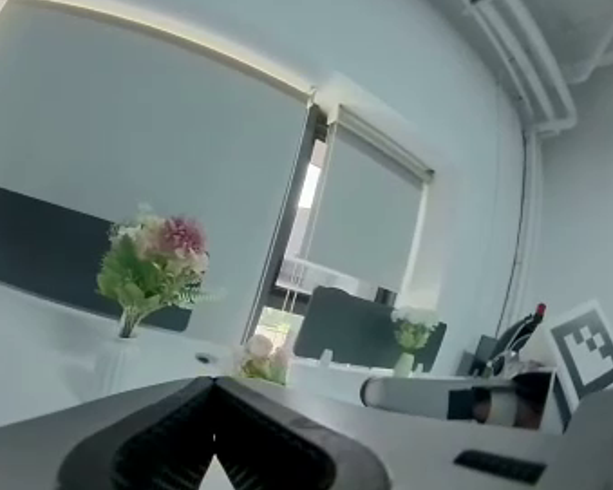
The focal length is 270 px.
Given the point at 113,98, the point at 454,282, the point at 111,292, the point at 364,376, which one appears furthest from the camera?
the point at 454,282

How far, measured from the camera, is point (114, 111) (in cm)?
64.9

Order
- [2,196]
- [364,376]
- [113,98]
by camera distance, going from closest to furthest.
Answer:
1. [2,196]
2. [113,98]
3. [364,376]

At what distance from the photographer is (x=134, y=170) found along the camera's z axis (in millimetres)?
700

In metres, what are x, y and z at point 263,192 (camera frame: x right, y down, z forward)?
(-0.147, -0.186, 0.951)

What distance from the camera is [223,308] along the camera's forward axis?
2.928 feet

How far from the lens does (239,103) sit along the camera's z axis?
0.883 metres

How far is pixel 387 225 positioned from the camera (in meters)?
1.364

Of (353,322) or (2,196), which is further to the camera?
(353,322)

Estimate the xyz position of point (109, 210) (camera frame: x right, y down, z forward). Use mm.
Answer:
(-577, -109, 665)

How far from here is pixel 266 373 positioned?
0.543 meters

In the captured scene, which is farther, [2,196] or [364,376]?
[364,376]

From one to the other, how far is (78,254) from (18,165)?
39.7cm

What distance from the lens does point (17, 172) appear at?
19.27 inches

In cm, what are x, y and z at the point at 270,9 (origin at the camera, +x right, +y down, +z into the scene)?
(-6.3, -81.9, 79.3)

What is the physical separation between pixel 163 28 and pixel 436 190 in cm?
145.0

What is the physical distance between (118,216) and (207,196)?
29.4 cm

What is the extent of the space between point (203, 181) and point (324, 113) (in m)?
0.673

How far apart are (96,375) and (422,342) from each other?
36.62 inches

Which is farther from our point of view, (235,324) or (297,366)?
(235,324)

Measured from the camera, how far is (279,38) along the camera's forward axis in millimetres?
811

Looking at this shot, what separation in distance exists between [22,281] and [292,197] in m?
0.952

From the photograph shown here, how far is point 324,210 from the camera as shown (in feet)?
3.718
